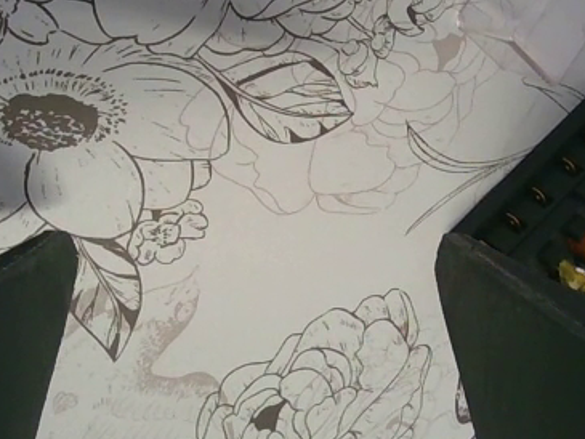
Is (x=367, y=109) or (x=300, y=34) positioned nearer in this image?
(x=300, y=34)

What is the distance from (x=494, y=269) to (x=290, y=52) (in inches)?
3.48

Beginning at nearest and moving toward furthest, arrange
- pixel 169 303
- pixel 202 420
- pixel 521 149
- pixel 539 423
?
pixel 539 423 < pixel 169 303 < pixel 202 420 < pixel 521 149

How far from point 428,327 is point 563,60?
12.5cm

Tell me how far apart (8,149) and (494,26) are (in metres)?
0.16

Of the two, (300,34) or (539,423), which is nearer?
(539,423)

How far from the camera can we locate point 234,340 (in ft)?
0.73

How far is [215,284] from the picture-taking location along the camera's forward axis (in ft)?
0.67

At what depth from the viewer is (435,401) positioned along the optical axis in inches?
12.61

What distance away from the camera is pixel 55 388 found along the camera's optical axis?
0.19 meters

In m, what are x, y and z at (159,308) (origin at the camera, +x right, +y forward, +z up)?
(-0.042, 0.196, -0.027)

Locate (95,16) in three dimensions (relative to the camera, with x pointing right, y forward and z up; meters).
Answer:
(-0.046, 0.142, 0.047)

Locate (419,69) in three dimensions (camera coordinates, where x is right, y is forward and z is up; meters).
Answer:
(0.041, 0.205, 0.049)

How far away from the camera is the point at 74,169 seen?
15.8 centimetres

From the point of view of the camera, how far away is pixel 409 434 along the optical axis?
12.70 inches

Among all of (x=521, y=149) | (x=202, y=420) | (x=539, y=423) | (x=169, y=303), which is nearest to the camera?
(x=539, y=423)

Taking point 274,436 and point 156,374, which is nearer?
point 156,374

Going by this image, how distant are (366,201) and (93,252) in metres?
0.10

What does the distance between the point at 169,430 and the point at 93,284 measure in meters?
0.07

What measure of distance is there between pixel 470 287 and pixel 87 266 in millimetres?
103

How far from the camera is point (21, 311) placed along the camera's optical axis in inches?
4.65

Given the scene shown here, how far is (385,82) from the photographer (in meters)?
0.20

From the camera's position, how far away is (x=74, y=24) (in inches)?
5.51
